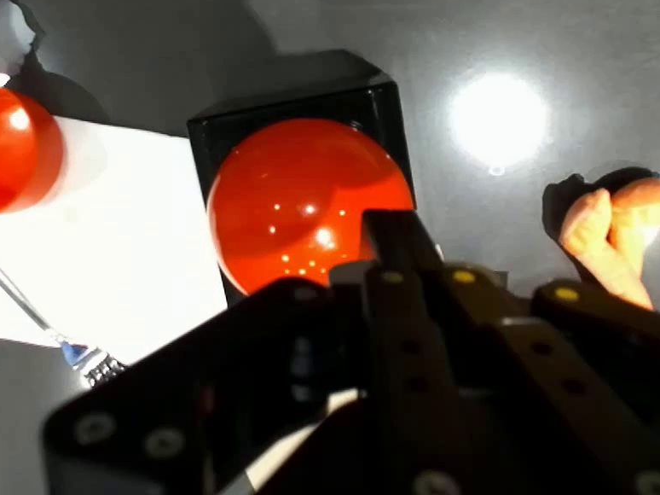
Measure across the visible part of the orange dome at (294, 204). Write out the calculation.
True size ≈ 8.3 cm
Endpoints: (217, 257), (381, 147)
Size in pixels = √((381 − 217)² + (257 − 147)²) = 197 px
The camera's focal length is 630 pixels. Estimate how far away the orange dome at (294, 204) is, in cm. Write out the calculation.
Distance from the camera = focal length × true size ÷ size in pixels = 630 × 8.3 ÷ 197 = 26.5 cm
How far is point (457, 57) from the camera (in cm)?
33.1
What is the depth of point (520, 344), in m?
0.10
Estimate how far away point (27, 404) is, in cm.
41.8
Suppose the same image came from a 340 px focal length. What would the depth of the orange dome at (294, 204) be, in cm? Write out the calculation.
Distance from the camera = focal length × true size ÷ size in pixels = 340 × 8.3 ÷ 197 = 14.3 cm
